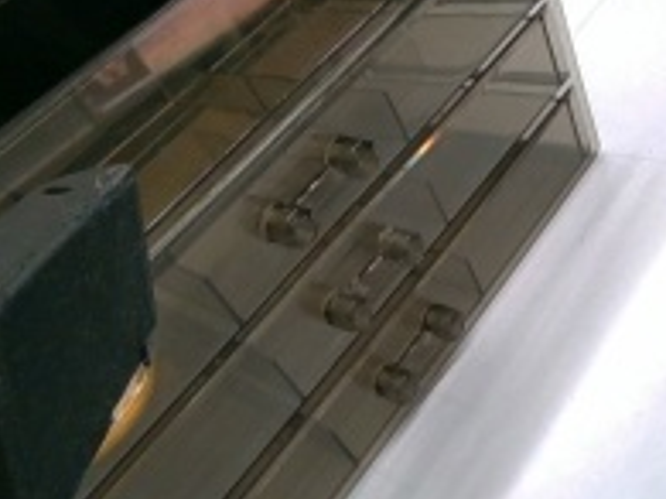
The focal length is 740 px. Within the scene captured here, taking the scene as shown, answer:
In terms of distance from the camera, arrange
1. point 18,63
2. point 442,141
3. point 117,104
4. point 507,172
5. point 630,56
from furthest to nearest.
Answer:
point 18,63, point 630,56, point 117,104, point 507,172, point 442,141

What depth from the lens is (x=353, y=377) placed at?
21.5 centimetres

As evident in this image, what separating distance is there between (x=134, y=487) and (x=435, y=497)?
3.28 inches

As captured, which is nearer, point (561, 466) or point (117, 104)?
point (561, 466)

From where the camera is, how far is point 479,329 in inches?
9.62

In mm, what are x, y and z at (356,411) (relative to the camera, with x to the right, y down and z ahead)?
(7, 48, 219)

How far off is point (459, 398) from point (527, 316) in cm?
3.6

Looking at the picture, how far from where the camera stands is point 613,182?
265mm

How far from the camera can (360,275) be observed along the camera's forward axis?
209 millimetres

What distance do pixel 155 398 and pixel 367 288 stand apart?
6.6 centimetres

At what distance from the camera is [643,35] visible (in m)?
0.320

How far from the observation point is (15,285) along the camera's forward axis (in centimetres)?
7.4

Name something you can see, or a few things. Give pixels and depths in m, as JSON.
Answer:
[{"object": "drawer fronts", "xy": [233, 411], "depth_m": 0.191}]

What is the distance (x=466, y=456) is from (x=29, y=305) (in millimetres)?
164

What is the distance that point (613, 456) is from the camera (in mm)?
193

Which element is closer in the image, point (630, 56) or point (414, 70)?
point (414, 70)

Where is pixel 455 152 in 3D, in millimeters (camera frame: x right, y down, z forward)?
(38, -30, 225)

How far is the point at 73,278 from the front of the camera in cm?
8.5
